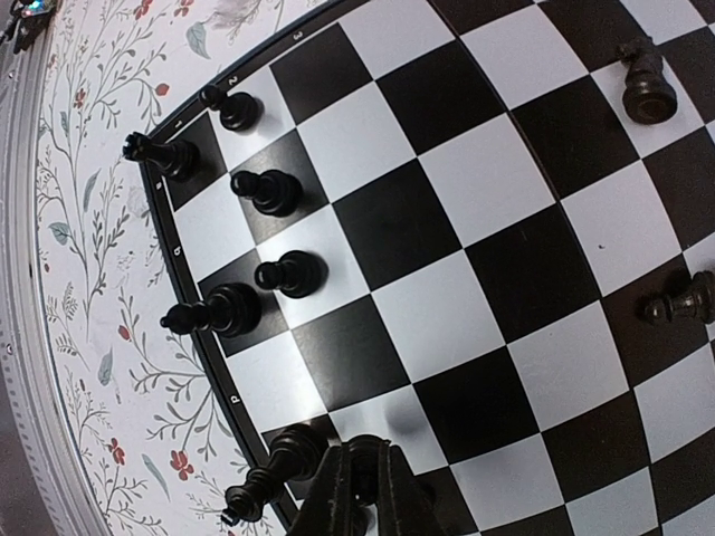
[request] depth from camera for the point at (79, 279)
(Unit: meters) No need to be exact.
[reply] 0.19 m
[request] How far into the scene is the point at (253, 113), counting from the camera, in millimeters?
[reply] 130 mm
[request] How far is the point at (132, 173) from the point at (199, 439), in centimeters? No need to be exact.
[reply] 14 cm
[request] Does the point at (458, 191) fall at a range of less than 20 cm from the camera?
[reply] Yes
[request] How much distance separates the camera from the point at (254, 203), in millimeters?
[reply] 125 mm
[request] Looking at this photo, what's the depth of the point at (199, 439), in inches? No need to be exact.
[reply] 6 in
